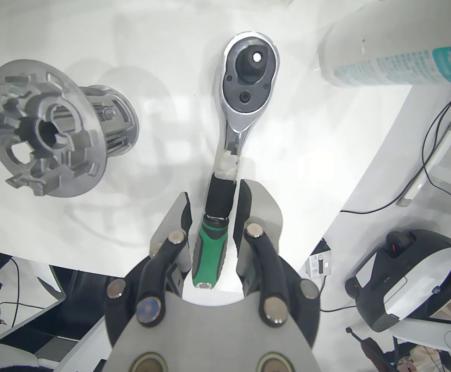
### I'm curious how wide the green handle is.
27 mm

